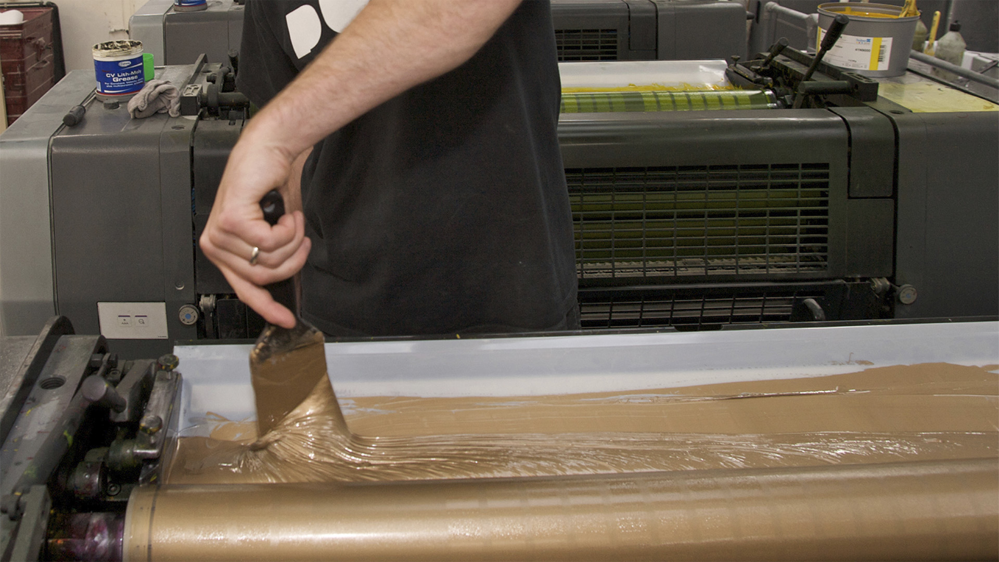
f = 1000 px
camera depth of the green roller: 1.84 m.
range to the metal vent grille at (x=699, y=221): 1.54 m.
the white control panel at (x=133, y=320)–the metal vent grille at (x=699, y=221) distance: 0.87 m.
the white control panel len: 0.10 m.
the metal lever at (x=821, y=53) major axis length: 0.18 m.
